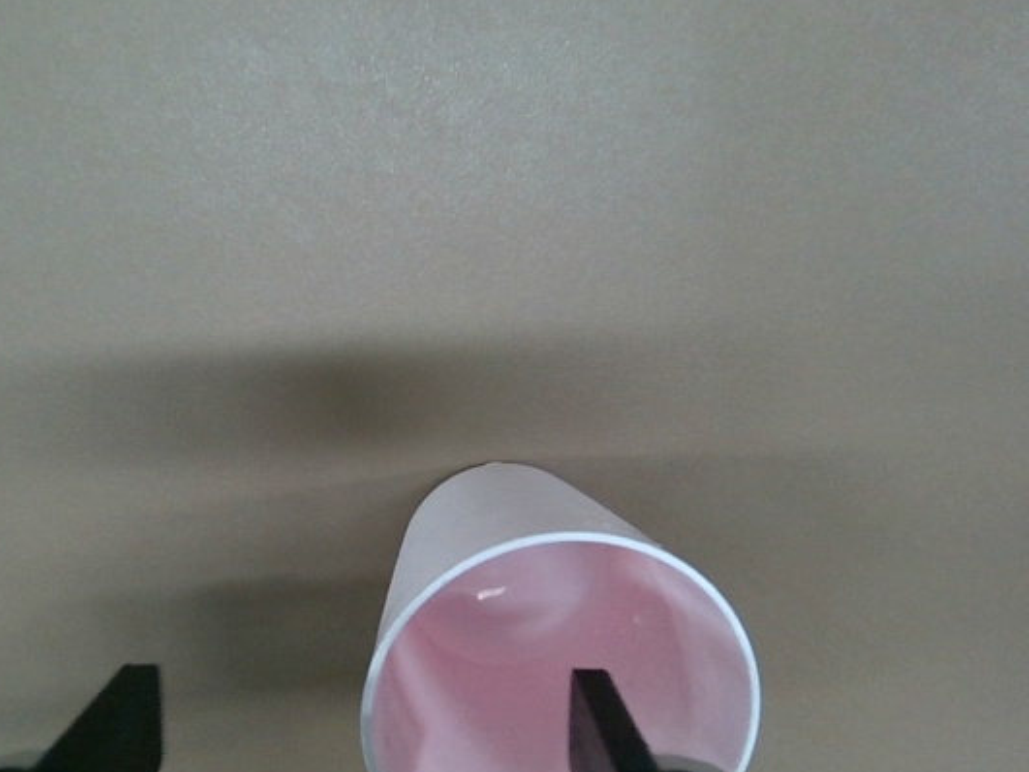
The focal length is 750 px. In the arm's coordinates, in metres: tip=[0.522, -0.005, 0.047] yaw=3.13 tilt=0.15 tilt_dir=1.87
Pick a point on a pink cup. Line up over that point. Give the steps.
Pink cup: at (522, 582)
Going straight down, the gripper lands at: (367, 690)
Gap right in the picture ≈ 0.044 m
Gap up in the picture ≈ -0.002 m
Picture right, in the arm's axes = (cos(yaw), sin(yaw)) = (cos(3.13), sin(3.13)) = (-1.000, 0.012)
Picture up, in the arm's axes = (-sin(yaw), cos(yaw)) = (-0.012, -1.000)
Move = gap right × picture right + gap up × picture up = 0.044 × (-1.000, 0.012) + (-0.002) × (-0.012, -1.000) = (-0.044, 0.003) m
New position = tip + move = (0.522, -0.005) + (-0.044, 0.003) = (0.478, -0.002) m
Length of the move = √((-0.044)² + 0.003²) = 0.044 m
Lined up already (within 0.02 m)? 0.044 ≥ 0.02, so no
